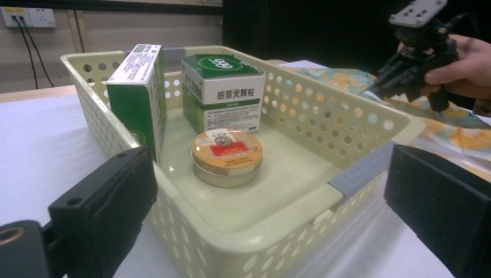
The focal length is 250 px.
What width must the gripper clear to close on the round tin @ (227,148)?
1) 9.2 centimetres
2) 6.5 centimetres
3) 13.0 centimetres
2
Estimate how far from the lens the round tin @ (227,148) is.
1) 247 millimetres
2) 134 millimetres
1
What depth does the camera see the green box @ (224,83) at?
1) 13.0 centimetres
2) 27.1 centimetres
2
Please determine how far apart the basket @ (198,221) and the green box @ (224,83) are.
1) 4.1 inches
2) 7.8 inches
2
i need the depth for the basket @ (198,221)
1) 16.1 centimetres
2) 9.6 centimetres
2
